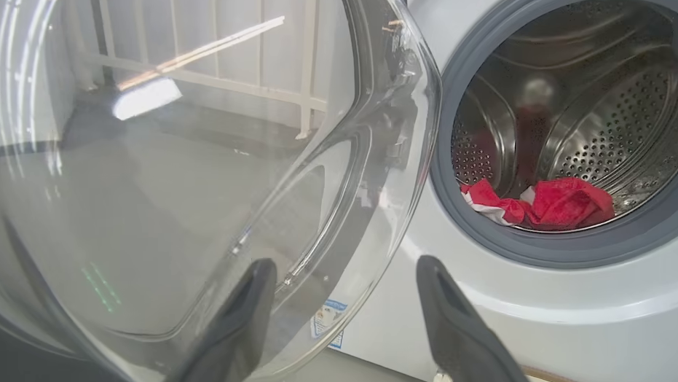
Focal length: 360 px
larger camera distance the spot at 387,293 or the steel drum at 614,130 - The steel drum at 614,130.
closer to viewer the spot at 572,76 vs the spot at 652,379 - The spot at 652,379.
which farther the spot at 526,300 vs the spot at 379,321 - The spot at 379,321.
